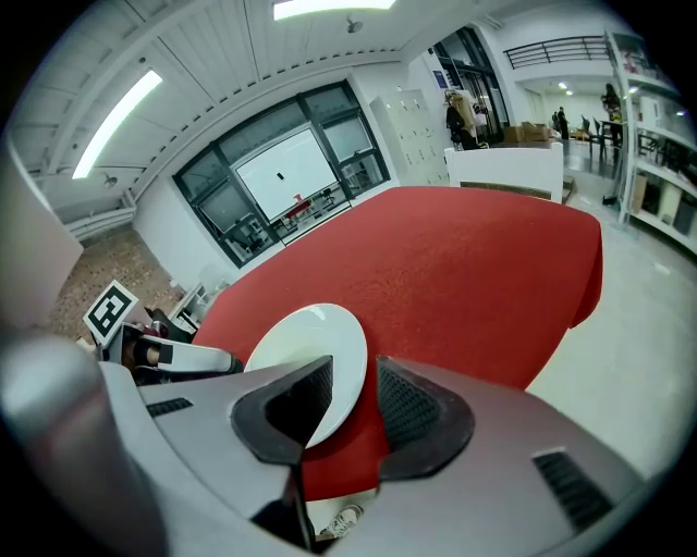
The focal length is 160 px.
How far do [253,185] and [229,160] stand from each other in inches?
36.68

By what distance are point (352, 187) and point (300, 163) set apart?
1098 millimetres

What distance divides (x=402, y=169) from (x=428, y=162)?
1.486 feet

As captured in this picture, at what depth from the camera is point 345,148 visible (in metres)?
2.293

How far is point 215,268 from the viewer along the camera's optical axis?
2.308 metres

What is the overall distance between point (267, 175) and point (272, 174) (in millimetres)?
70

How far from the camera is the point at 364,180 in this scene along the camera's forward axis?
104.10 inches

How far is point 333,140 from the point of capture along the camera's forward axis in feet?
7.153

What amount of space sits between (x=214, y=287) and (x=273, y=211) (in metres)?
1.604

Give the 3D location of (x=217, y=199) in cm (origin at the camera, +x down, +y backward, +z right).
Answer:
(-135.0, -202.2, -212.2)

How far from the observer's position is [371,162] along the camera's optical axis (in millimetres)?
2527

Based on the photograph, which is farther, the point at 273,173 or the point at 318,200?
the point at 318,200

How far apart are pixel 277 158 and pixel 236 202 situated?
106.3cm

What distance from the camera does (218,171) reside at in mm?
1833

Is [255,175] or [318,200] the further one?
[318,200]

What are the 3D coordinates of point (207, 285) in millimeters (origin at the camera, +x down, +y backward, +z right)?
(18, -2169, -2318)

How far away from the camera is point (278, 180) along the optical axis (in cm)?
178.9

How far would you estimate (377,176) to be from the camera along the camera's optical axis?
2.682m

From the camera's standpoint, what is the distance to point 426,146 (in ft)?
6.644

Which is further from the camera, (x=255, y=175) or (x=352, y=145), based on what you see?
(x=352, y=145)

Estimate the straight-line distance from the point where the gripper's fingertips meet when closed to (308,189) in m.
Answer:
2.342

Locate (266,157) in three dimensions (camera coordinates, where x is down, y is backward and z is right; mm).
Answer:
(-1579, -1608, -1048)

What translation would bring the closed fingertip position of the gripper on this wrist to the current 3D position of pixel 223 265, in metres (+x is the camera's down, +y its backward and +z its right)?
(-0.365, -2.255, -2.131)
